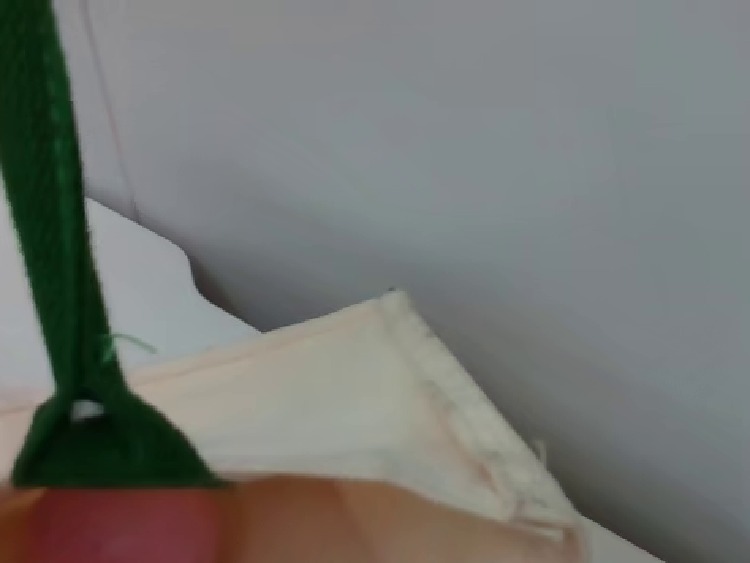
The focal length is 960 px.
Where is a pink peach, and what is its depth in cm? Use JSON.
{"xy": [127, 547], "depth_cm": 33.9}
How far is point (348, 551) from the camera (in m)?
0.364
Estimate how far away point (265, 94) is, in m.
0.421
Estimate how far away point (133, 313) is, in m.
0.486
